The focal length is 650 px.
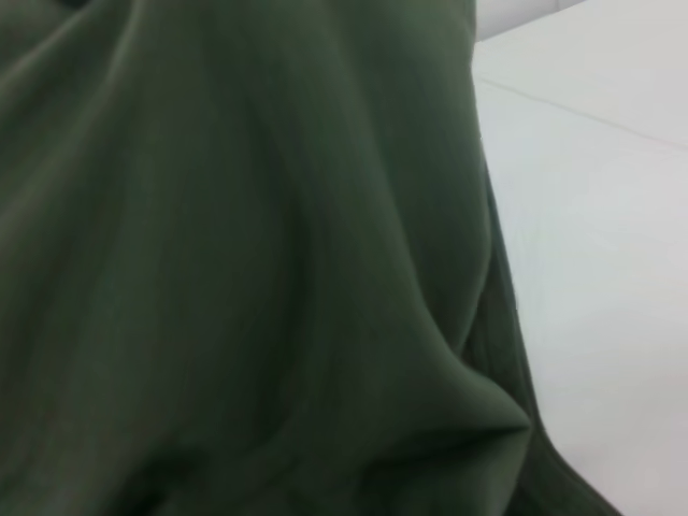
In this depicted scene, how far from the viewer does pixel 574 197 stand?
0.434 metres

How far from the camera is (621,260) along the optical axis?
368 mm

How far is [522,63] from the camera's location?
0.667 m

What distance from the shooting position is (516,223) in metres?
0.423

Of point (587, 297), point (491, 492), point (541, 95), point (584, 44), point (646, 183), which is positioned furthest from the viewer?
point (584, 44)

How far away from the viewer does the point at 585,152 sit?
483mm

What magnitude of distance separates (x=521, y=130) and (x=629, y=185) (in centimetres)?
12.7

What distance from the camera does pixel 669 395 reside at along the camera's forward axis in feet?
0.932

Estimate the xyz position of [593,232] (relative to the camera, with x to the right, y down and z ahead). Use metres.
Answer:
(0.147, -0.018, 0.396)

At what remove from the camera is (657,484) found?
25.1 cm

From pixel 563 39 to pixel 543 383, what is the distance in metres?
0.512

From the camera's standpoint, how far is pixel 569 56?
65.7 centimetres

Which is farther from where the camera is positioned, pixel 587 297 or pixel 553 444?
pixel 587 297

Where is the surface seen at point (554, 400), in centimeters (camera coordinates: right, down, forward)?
(9.2, 6.2, 29.4)

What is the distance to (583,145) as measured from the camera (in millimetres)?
491

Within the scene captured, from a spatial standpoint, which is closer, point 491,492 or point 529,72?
point 491,492

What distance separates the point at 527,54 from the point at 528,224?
340mm

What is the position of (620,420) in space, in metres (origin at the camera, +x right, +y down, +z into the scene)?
(0.115, 0.067, 0.279)

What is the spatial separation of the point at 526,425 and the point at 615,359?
6.9 cm

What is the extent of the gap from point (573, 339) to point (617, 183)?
15.9cm

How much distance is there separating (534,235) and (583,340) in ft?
0.327

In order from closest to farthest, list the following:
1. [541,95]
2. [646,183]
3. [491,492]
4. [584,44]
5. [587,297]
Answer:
[491,492]
[587,297]
[646,183]
[541,95]
[584,44]

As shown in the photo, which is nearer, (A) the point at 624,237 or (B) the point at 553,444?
(B) the point at 553,444
